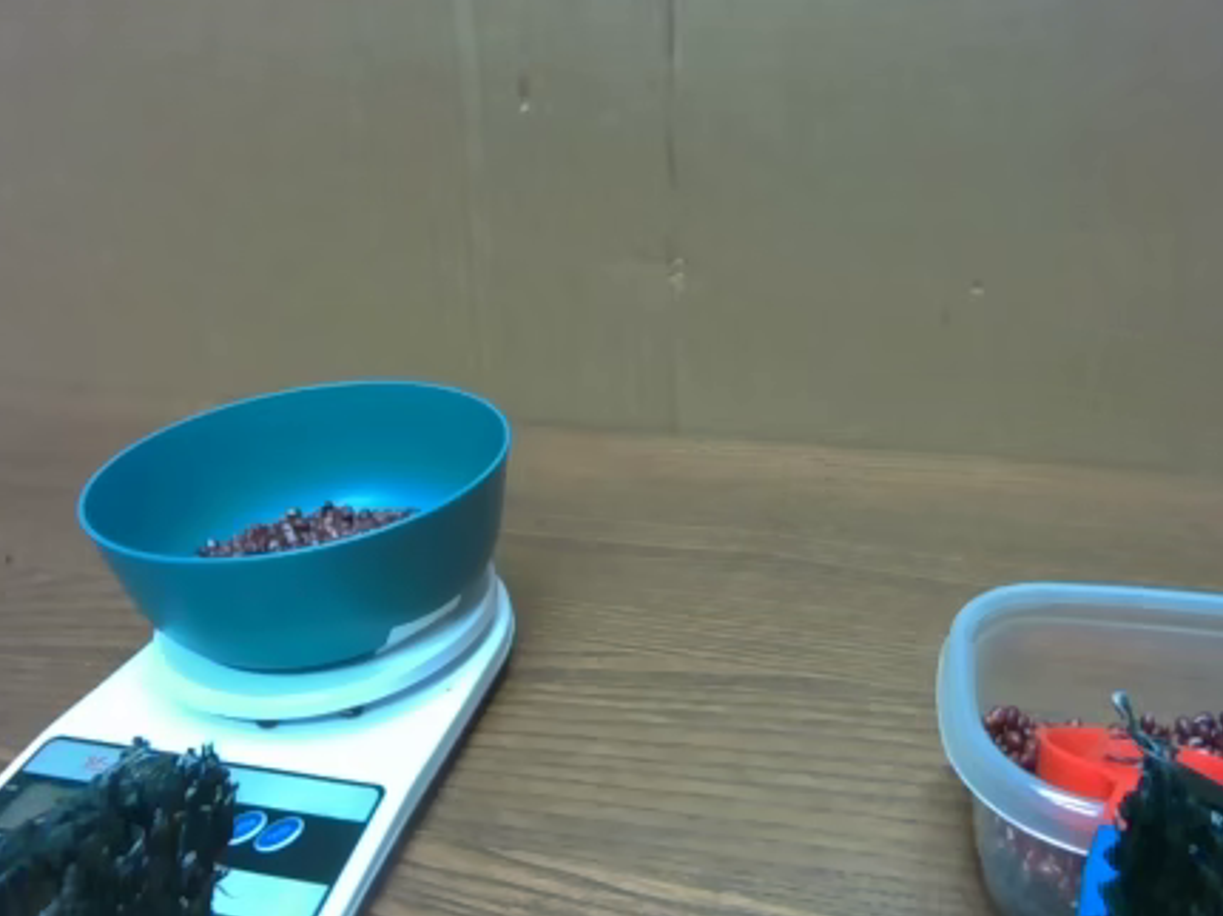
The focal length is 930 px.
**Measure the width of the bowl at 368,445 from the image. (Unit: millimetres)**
about 138 mm

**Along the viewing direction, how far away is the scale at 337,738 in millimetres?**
about 341 mm

